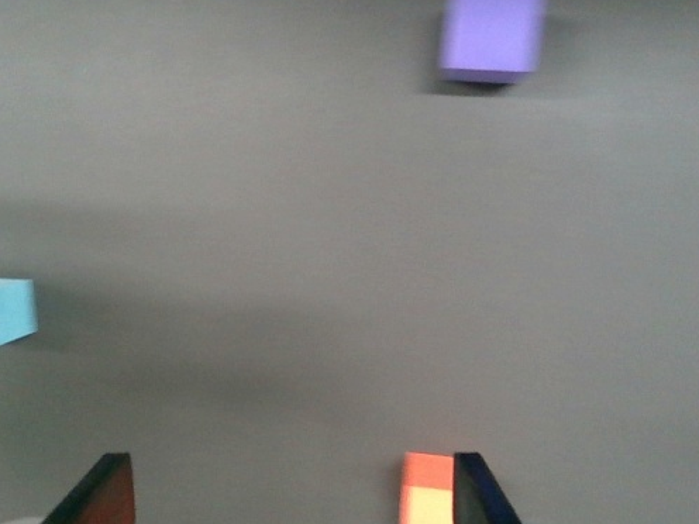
### How far is point [588, 195] beyond point [92, 476] as seen from the camera? Roughly is fine. Say it as you would aloud.
Thirty-six centimetres

### Checking: how far is point [16, 328] from point [48, 371]? Roughly is fine. Say it as you would aloud.
Six centimetres

### Depth reading at point [585, 516]? Roughly is fine. Say it as you would aloud.
Fifty-three centimetres

### Please tell me whether point [667, 412] or point [48, 371] is farther from the camera.
Point [48, 371]

### Say the depth of point [323, 80]. Roughly is fine. Say it as you would aloud.
Fifty centimetres

### what is distance of point [16, 328] to the camera
Roughly is fine. Say it as you would aloud.
Fifty-six centimetres

